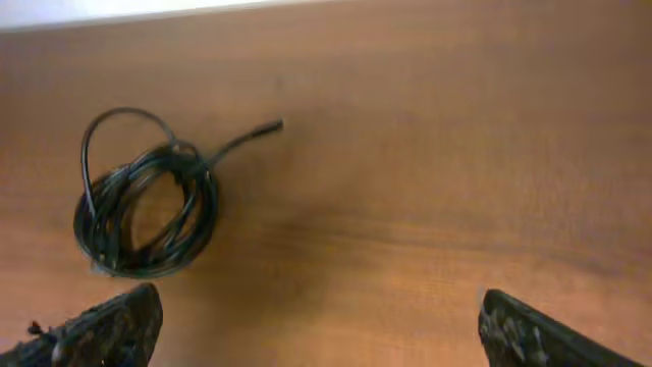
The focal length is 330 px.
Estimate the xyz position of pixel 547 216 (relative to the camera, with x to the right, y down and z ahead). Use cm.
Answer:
(18.4, 2.8, 26.8)

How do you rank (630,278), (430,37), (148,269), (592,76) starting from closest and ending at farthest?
1. (630,278)
2. (148,269)
3. (592,76)
4. (430,37)

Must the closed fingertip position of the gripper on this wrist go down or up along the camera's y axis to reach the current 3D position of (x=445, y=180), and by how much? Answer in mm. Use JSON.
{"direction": "up", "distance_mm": 36}

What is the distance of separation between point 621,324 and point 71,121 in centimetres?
63.7

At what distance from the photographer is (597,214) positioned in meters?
0.262

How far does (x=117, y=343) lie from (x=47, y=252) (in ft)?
1.199

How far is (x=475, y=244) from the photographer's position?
268mm

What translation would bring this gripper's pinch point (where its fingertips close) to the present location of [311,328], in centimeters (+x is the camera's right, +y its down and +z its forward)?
(-0.9, 7.9, 16.2)

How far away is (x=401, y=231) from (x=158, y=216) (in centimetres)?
24.8

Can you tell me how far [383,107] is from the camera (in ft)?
1.210

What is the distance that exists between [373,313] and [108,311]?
213 mm

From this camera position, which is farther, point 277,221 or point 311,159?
point 311,159

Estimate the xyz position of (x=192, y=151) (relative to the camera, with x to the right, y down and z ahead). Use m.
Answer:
(-0.152, -0.036, 0.383)

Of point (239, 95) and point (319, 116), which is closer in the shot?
point (319, 116)

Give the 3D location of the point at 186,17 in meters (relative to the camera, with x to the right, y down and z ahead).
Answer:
(-0.237, -0.287, 0.573)

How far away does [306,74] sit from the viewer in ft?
1.393

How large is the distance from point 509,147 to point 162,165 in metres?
0.352

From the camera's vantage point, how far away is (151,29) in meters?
0.574

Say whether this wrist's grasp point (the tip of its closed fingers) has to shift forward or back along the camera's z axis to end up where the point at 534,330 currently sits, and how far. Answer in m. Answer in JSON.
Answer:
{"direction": "back", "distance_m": 0.024}

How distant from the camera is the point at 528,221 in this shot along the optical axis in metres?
0.269

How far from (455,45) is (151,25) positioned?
512 mm

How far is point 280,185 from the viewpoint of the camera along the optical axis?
33.6 centimetres

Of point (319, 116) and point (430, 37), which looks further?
point (430, 37)

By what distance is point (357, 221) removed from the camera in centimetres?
29.8

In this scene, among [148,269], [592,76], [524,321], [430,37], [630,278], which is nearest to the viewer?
[524,321]

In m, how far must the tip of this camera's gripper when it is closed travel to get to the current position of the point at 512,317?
0.049

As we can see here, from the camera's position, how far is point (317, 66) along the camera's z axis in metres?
0.429
